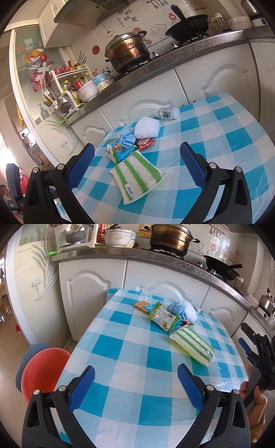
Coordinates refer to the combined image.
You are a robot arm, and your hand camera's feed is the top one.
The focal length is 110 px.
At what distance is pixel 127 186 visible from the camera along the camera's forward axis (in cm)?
15.8

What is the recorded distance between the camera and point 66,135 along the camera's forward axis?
0.729 meters

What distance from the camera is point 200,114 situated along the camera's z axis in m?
0.294

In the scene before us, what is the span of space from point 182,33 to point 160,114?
465 millimetres

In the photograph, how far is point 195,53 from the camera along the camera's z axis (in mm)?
282

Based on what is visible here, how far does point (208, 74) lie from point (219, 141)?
0.268 meters

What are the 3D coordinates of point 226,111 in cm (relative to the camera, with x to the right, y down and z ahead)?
(25.4, -0.7, 22.7)

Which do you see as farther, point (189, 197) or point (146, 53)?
point (146, 53)

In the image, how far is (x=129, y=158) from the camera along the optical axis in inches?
9.95

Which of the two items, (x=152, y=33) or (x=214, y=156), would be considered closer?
(x=214, y=156)

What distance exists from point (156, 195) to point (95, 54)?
118.7cm

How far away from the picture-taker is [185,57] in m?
0.301

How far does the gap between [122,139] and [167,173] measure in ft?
0.501

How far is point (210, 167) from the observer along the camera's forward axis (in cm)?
6.0

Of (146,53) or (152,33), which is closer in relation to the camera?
(146,53)

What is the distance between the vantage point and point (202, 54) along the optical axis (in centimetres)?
28.8

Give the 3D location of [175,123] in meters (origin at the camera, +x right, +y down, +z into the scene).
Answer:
(0.119, 0.031, 0.329)

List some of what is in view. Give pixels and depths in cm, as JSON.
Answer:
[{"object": "small white bottle", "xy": [167, 113], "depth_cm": 34.6}, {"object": "red wrapper", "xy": [145, 143], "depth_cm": 28.7}]
